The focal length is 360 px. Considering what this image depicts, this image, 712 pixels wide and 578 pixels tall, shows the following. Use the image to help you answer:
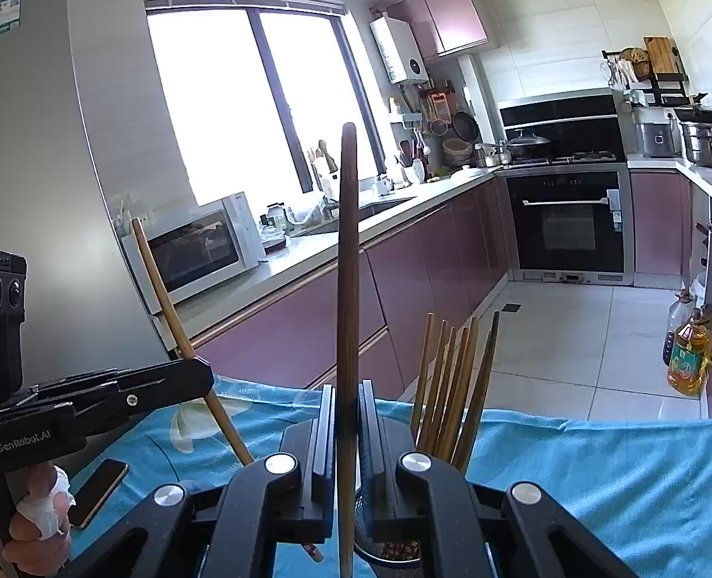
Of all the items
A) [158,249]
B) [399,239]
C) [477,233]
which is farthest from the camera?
[477,233]

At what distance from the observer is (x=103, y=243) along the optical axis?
1.858ft

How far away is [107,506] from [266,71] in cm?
204.3

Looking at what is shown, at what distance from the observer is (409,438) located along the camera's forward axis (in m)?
0.09

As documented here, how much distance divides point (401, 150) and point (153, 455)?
2238mm

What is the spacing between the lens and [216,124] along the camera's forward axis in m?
1.50

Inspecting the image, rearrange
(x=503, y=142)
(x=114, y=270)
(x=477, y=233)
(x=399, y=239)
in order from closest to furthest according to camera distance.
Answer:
(x=114, y=270) → (x=399, y=239) → (x=477, y=233) → (x=503, y=142)

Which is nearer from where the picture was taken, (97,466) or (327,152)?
(97,466)

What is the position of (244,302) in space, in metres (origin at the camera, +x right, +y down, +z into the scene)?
(-0.297, 0.035, 0.924)

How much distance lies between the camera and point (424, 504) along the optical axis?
0.212 ft

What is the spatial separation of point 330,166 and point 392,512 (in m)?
1.60

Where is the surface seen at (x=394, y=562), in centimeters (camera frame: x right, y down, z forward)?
(2.5, 16.5, 17.0)

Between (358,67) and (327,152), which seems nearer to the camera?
(327,152)

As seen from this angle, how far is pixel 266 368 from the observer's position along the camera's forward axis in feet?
3.17

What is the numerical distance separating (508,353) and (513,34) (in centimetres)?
230.0

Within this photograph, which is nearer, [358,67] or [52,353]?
[52,353]

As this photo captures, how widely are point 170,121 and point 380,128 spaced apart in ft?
4.90

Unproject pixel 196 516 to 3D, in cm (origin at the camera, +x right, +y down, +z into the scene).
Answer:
(-3.6, 5.1, 6.3)

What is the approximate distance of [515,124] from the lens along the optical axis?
2.25 m

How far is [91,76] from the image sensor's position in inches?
36.85

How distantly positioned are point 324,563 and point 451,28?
290.7cm

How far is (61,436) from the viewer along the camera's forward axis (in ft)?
0.30

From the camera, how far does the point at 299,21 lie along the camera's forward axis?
1.85 metres
